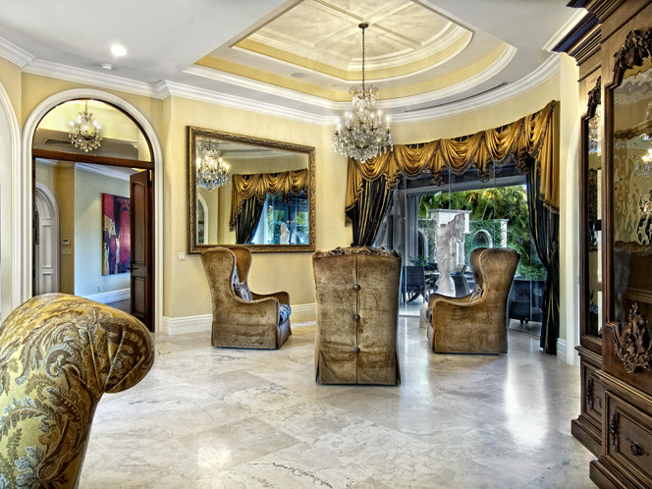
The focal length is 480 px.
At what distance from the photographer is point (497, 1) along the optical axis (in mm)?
3969

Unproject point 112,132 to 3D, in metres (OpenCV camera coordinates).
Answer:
(-2.77, -1.46, 6.22)

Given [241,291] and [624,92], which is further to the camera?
[241,291]

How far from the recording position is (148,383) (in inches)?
162

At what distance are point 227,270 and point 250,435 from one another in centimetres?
266

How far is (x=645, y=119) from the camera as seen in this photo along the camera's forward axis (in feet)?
6.92

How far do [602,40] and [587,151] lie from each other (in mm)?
791

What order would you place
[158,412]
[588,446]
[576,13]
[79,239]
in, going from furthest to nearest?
[79,239], [576,13], [158,412], [588,446]

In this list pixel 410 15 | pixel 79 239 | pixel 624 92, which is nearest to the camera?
pixel 624 92

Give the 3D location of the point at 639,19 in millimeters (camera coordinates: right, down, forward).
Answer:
(1346, -967, 2089)

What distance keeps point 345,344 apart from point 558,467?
1826mm

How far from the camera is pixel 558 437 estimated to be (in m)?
3.01

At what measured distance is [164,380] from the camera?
421cm

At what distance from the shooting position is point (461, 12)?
4179 mm

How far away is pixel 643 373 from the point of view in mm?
2093

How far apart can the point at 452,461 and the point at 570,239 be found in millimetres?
3028

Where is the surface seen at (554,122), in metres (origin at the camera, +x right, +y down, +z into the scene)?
(2.50, -1.34, 5.33)

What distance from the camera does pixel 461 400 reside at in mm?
3703

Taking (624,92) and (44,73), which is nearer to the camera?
(624,92)

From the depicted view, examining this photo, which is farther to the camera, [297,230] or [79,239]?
[79,239]

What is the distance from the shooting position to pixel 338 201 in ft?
25.7

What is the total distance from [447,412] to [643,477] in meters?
1.44

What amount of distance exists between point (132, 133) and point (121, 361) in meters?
6.08
